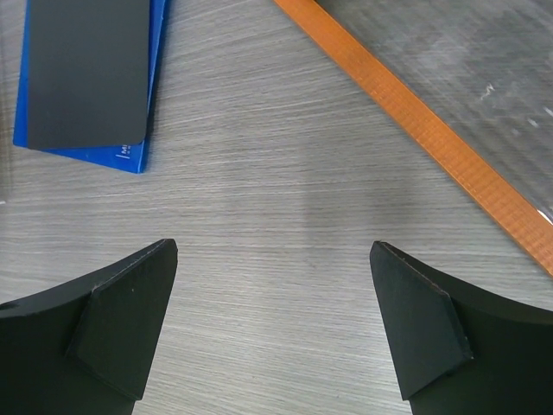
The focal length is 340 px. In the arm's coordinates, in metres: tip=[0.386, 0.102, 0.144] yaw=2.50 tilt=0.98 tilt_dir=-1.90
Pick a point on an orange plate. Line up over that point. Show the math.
Orange plate: pixel (490, 190)
Going straight down, the gripper lands at: (341, 235)
Offset right in the picture ≈ 0.097 m
Offset up in the picture ≈ 0.031 m
Picture right, in the arm's axes = (cos(yaw), sin(yaw)) = (cos(2.50), sin(2.50)) = (-0.801, 0.598)
Picture up, in the arm's axes = (-sin(yaw), cos(yaw)) = (-0.598, -0.801)
Move = offset right · picture right + offset up · picture up = 0.097 · (-0.801, 0.598) + 0.031 · (-0.598, -0.801) = (-0.096, 0.033) m
New position = tip + move = (0.386, 0.102) + (-0.096, 0.033) = (0.290, 0.135) m
Distance to move = √((-0.096)² + 0.033²) = 0.102 m
Lined up before the move (within 0.02 m)? 0.102 ≥ 0.02, so no
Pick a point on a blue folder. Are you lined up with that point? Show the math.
Blue folder: pixel (122, 157)
Going straight down, the gripper lands at: (341, 235)
Offset right in the picture ≈ -0.222 m
Offset up in the picture ≈ 0.074 m
Picture right, in the arm's axes = (cos(yaw), sin(yaw)) = (cos(2.50), sin(2.50)) = (-0.801, 0.598)
Picture up, in the arm's axes = (-sin(yaw), cos(yaw)) = (-0.598, -0.801)
Move = offset right · picture right + offset up · picture up = -0.222 · (-0.801, 0.598) + 0.074 · (-0.598, -0.801) = (0.134, -0.192) m
New position = tip + move = (0.386, 0.102) + (0.134, -0.192) = (0.520, -0.090) m
Distance to move = √(0.134² + (-0.192)²) = 0.234 m
Lined up (within 0.02 m)? 0.234 ≥ 0.02, so no
